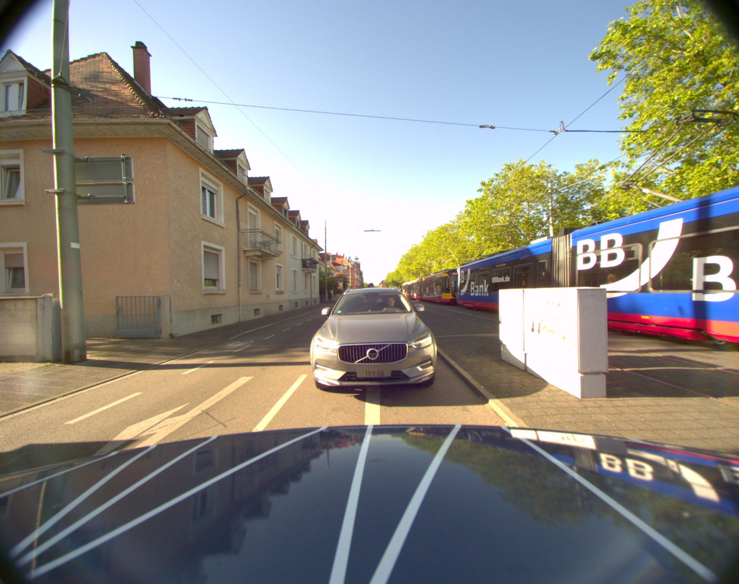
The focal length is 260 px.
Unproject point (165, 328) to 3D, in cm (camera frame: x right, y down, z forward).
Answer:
(-717, 119, 908)

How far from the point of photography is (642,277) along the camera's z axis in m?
8.50

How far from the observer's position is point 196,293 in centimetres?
1066

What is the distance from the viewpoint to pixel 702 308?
5401 mm

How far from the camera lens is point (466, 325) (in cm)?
1134

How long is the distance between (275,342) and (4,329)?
19.7 ft

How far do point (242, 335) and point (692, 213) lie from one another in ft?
44.5

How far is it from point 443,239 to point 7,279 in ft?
148

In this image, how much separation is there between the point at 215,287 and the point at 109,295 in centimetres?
369

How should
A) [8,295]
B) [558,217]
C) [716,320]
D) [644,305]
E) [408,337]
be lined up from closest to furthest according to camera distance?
[408,337] → [716,320] → [644,305] → [8,295] → [558,217]

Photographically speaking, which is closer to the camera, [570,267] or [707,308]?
[707,308]

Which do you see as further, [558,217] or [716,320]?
[558,217]

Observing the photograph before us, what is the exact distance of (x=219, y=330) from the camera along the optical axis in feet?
38.9

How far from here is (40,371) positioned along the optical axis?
5.62 m

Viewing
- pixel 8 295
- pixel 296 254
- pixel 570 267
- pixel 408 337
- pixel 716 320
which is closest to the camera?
pixel 408 337

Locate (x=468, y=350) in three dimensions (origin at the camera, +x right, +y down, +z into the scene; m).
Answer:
(2.53, 1.44, 6.74)

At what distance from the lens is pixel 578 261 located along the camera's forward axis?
27.5ft

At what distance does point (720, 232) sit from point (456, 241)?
3777 cm

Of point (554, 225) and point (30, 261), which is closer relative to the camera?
point (30, 261)

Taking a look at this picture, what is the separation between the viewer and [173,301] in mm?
9450

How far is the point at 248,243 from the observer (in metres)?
14.9

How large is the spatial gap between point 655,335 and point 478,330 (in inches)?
179

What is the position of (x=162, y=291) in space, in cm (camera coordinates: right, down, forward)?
(-743, -14, 925)
